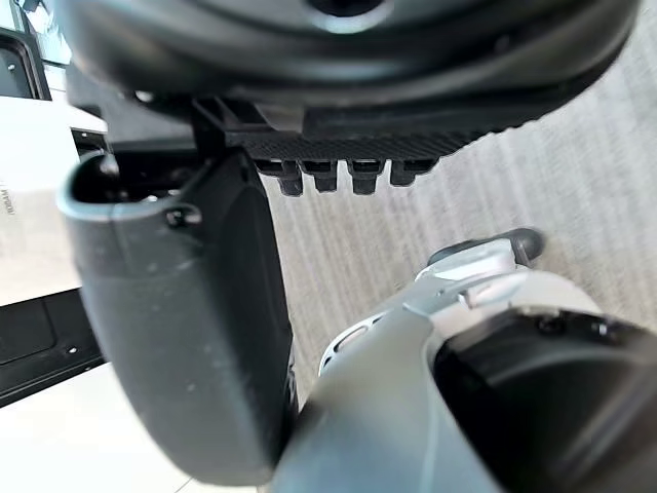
How far into the scene is pixel (69, 180), counting from the camera, in inches? Round it. Leave out the unit.
2
Depth estimate for pixel (300, 215), please. Measure in inches. Round it. Leave out the unit.
33
Say the depth of pixel (502, 279). Measure in inches. Round it. Leave out the unit.
5
Depth to pixel (573, 166), please. Measure in inches. Round it. Leave out the unit.
21
How far does pixel (300, 215) sit from pixel (502, 279), in inches? Round it. Leave out the unit.
29
